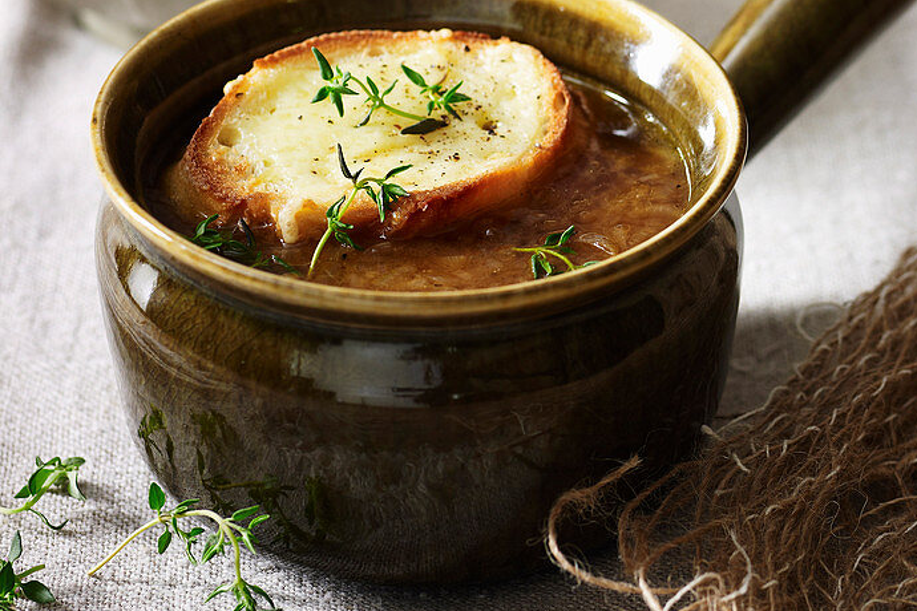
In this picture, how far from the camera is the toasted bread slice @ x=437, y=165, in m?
0.455 m
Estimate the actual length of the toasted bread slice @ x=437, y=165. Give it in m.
0.079 m
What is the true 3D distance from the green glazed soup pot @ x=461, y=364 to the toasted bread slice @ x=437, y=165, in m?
0.053 m
